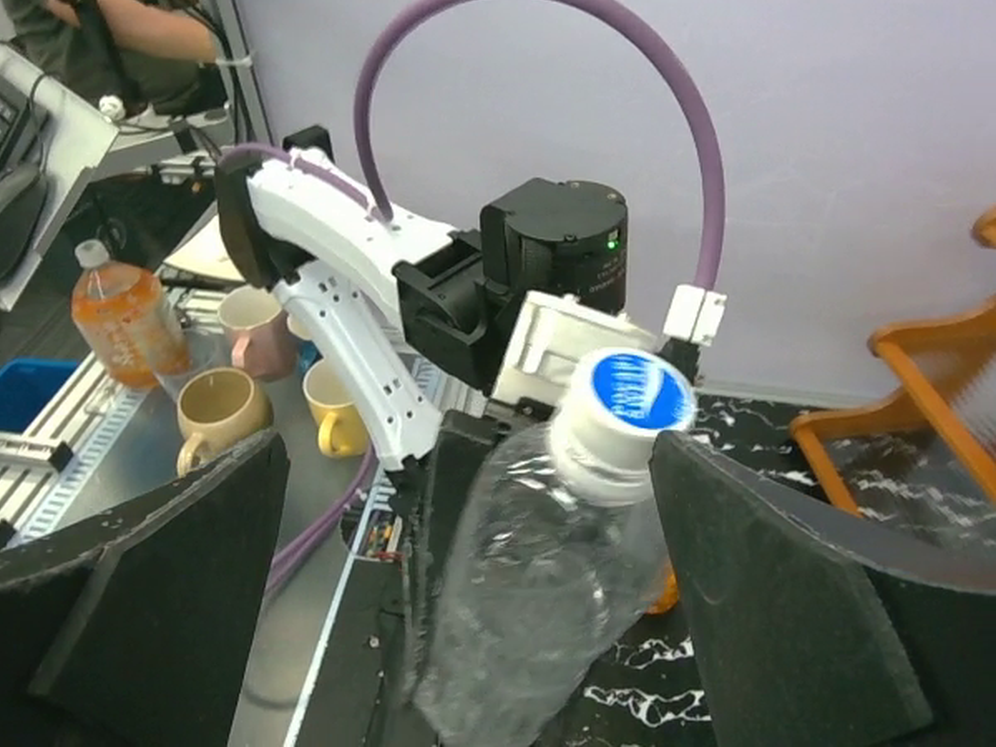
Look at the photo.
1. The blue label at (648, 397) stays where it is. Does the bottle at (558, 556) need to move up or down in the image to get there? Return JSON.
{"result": "up"}
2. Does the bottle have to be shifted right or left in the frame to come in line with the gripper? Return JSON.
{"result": "left"}
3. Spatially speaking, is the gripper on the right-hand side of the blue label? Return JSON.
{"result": false}
